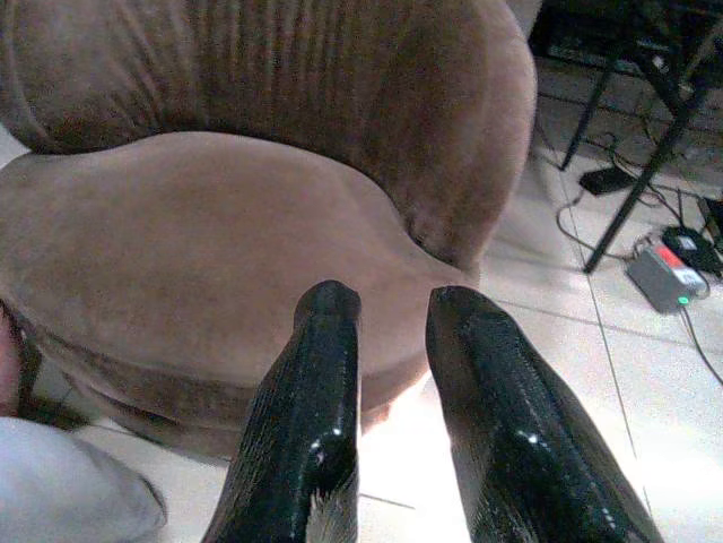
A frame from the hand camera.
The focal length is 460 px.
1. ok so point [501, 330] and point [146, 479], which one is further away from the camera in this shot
Point [146, 479] is the farther one.
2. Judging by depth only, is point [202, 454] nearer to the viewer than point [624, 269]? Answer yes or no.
Yes.
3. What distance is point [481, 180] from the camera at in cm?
Somewhere near 61.1 cm.
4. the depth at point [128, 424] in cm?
Close to 75.6 cm.
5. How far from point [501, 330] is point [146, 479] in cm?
approx 85.0 cm
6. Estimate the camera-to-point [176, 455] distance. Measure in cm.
79.2 cm from the camera.
